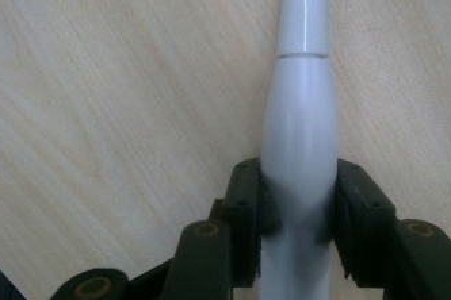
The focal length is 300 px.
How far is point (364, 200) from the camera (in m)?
0.07
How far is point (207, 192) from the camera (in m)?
0.11
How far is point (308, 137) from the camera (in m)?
0.08
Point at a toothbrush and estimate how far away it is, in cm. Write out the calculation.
Position in the image: (298, 156)
Opposite edges: (261, 161), (336, 162)
Apparent size = √((336 - 261)² + (162 - 161)²) = 75 px
Physical size ≈ 2.1 cm
Depth = focal length × physical size / apparent size = 300 × 2.1 / 75 = 8.4 cm
